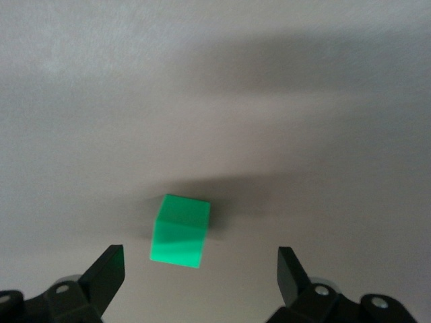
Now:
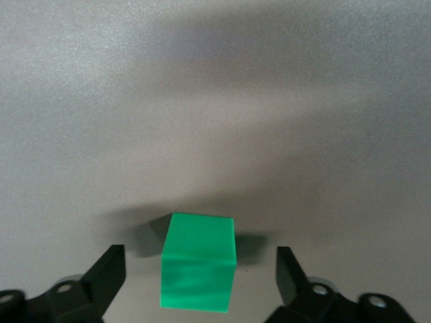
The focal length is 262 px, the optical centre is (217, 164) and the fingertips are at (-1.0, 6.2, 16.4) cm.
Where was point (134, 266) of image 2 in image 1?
[130, 232]
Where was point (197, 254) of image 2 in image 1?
[179, 222]
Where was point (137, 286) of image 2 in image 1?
[132, 245]
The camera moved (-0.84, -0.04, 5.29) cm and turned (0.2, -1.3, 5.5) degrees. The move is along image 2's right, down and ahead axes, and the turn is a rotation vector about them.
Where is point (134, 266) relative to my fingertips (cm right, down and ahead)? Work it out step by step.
Match in image 1: (130, 232)
Lens distortion: small
With the camera's turn undone = (130, 232) rotated by (-0.2, 1.3, -5.5) degrees = (143, 240)
Shift in y = 240 - 266 = -26 px
Pixels from centre = 240 - 164 = 76 px
Depth = (focal length * move down - pixels from centre * move ahead) / shift = (262 * (-0.04) - 76 * 5.29) / (-26) = (-10.48 - 402.04) / (-26) = -412.52 / (-26) = 15.9 cm
Right of the camera = (x - centre x) * depth / focal length = (134 - 217) * 15.9 / 262 = -5.0 cm
Down from the camera = (y - centre y) * depth / focal length = (266 - 164) * 15.9 / 262 = 6.2 cm
From the fingertips = (right, down, depth) - fingertips = (-5.0, 6.2, 15.9) - (-1.0, 6.2, 16.4) = (-4.0, 0.0, -0.5) cm
Between the fingers? maybe
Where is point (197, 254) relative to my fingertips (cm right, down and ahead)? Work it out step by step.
Match in image 1: (179, 222)
Lens distortion: small
With the camera's turn undone = (179, 222) rotated by (-0.2, 1.3, -5.5) degrees = (191, 226)
Shift in y = 226 - 254 = -28 px
Pixels from centre = 226 - 164 = 62 px
Depth = (focal length * move down - pixels from centre * move ahead) / shift = (262 * (-0.04) - 62 * 5.29) / (-28) = (-10.48 - 327.98) / (-28) = -338.46 / (-28) = 12.1 cm
Right of the camera = (x - centre x) * depth / focal length = (197 - 217) * 12.1 / 262 = -0.9 cm
Down from the camera = (y - centre y) * depth / focal length = (254 - 164) * 12.1 / 262 = 4.2 cm
From the fingertips = (right, down, depth) - fingertips = (-0.9, 4.2, 12.1) - (-1.0, 6.2, 16.4) = (0.1, -2.0, -4.3) cm
Between the fingers? no
